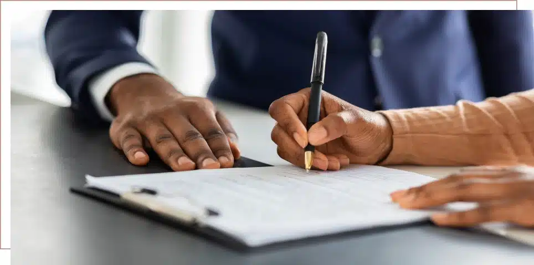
From where the picture was taken, the pen near (315, 92) is about 898 millimeters away.
The camera depth at the document near (280, 198) is 715 millimeters.
From the lens, the clipboard near (200, 229) is about 643 millimeters away.
The spot at (86, 17) sits 1250 millimeters from the camera.
The Euclidean distance from the document near (280, 198) to the pen near (315, 92) measures 217 millimeters.
